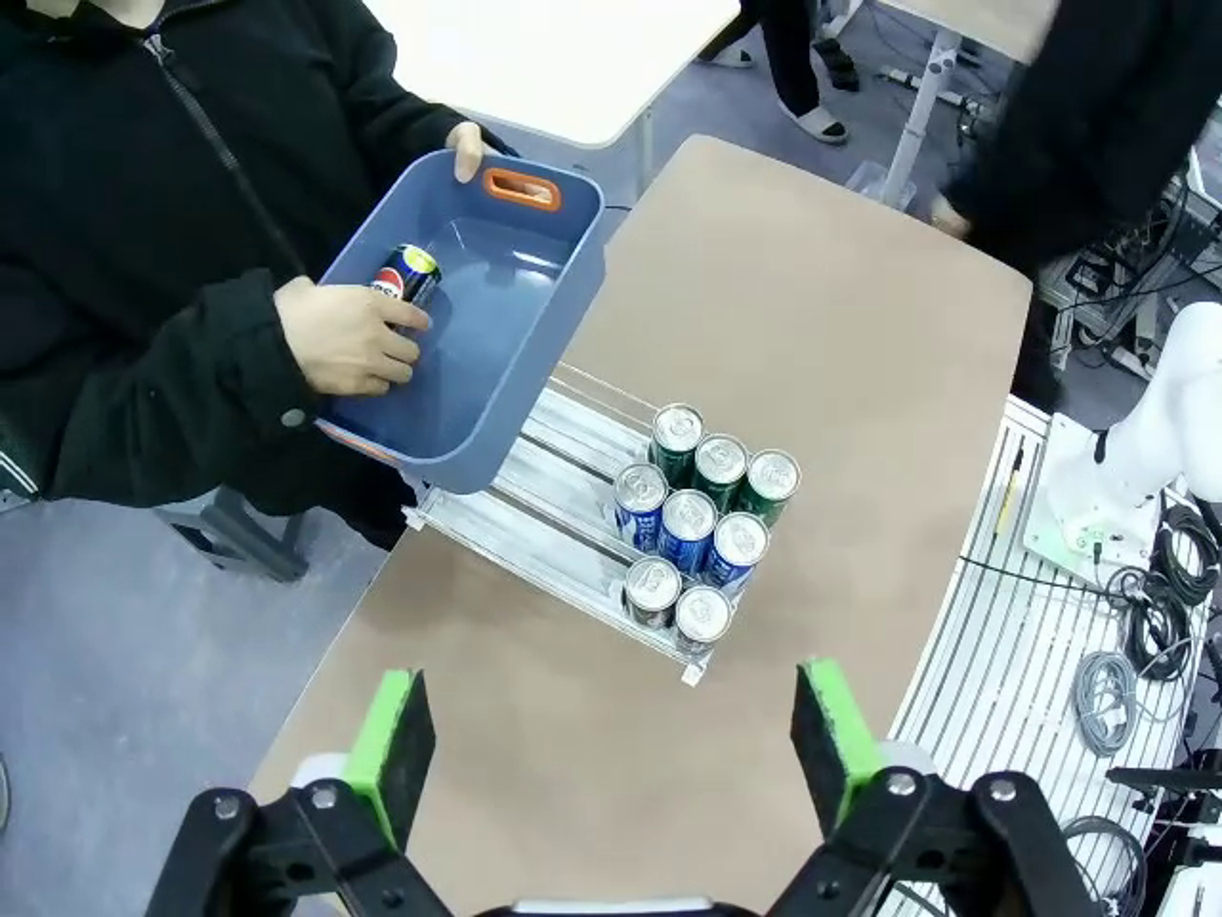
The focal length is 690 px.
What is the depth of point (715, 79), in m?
2.415
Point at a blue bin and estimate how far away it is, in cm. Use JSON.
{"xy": [520, 262], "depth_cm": 61.9}
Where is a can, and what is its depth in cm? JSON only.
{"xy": [690, 514], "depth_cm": 63.0}
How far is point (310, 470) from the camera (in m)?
0.759
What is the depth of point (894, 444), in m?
0.807
